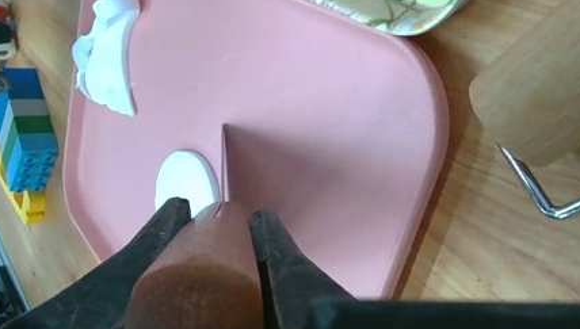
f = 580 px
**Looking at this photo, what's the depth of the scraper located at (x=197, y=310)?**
8.1 cm

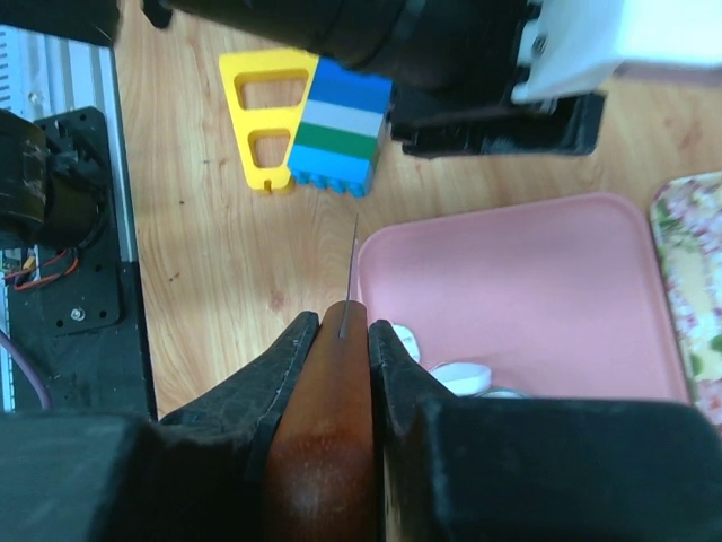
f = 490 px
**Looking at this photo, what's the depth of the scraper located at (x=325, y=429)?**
8.2 cm

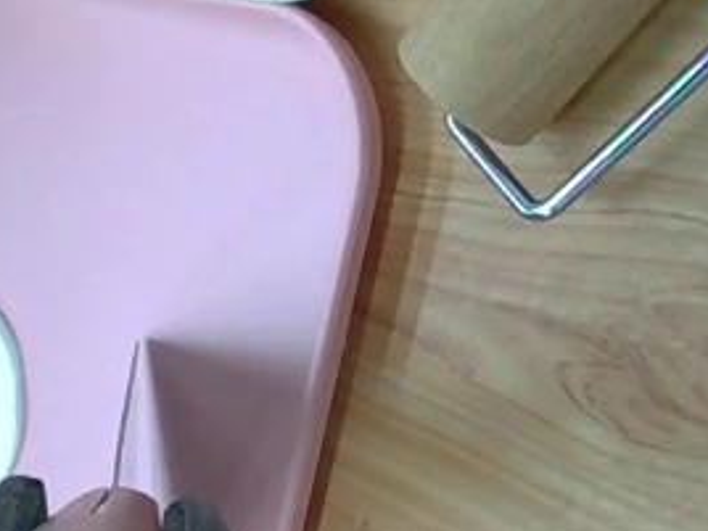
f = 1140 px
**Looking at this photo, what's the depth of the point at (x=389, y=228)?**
24.6 cm

